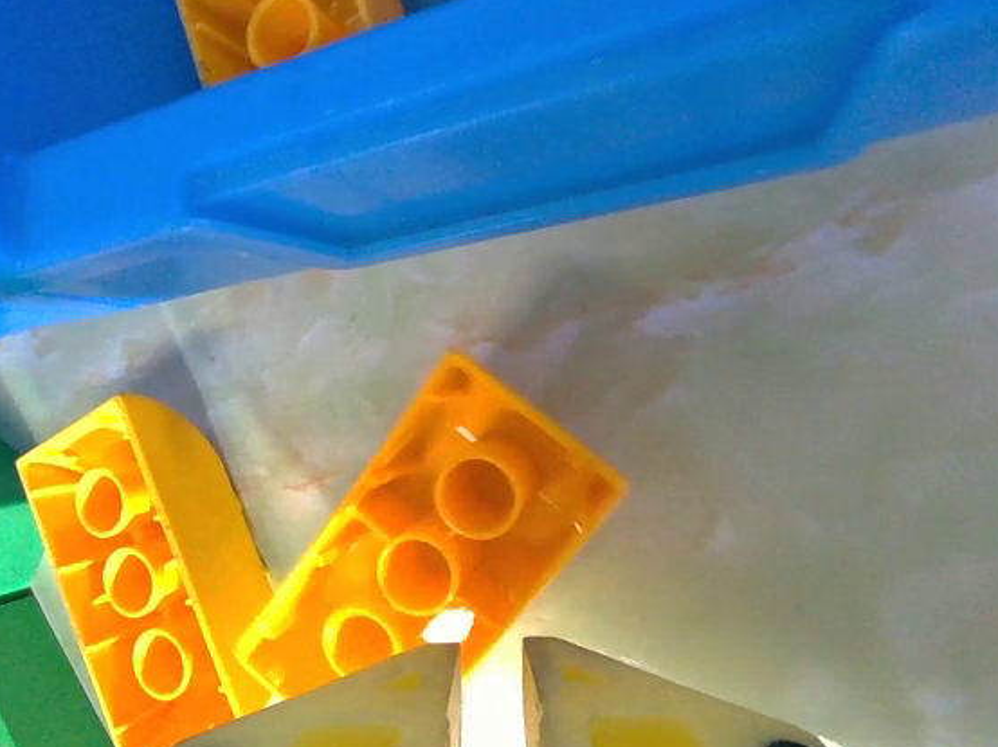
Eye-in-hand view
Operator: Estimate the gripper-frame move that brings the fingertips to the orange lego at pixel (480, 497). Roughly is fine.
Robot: Left by 0 cm; up by 1 cm; forward by 2 cm
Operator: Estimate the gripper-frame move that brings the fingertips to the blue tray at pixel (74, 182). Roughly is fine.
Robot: Left by 5 cm; up by 6 cm; forward by 2 cm
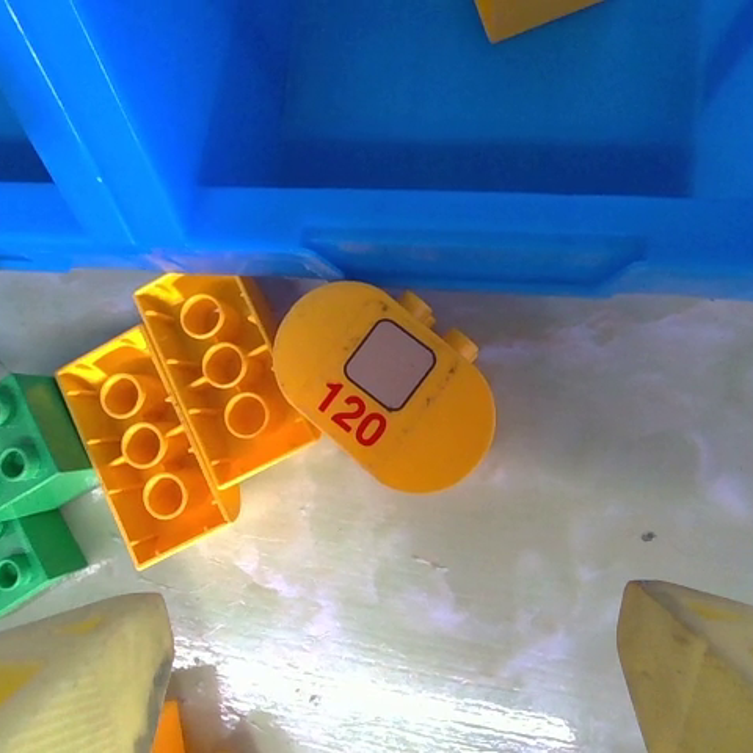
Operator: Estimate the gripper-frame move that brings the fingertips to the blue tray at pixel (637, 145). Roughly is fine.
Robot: Right by 7 cm; up by 6 cm; forward by 12 cm
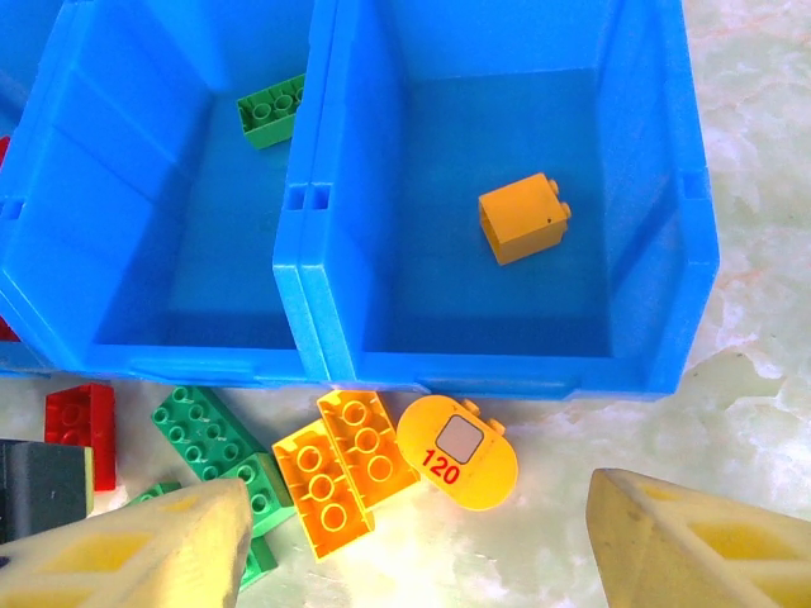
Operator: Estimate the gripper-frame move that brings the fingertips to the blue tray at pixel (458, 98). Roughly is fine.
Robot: Right by 3 cm; up by 6 cm; forward by 30 cm
